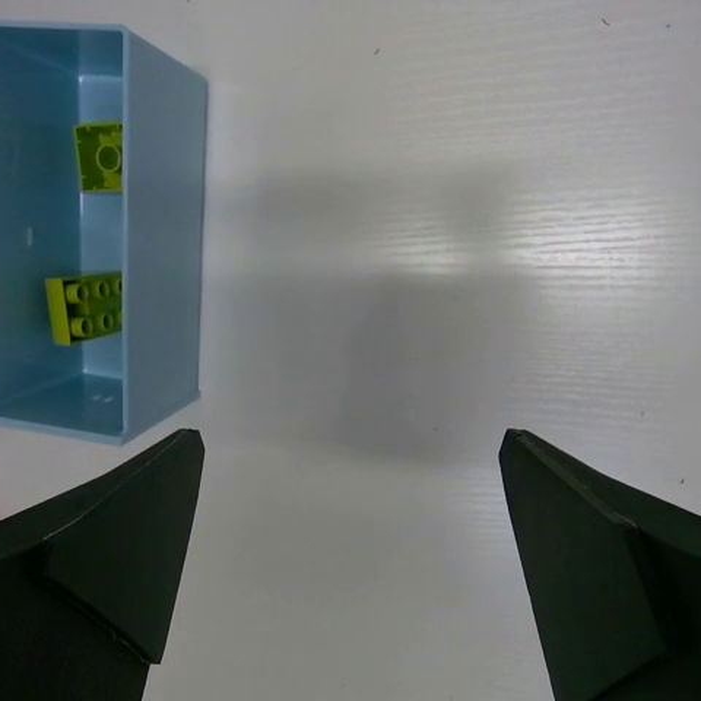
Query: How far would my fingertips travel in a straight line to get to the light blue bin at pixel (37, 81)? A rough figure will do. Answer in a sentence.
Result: The light blue bin at pixel (37, 81) lies roughly 24 centimeters from the fingertips.
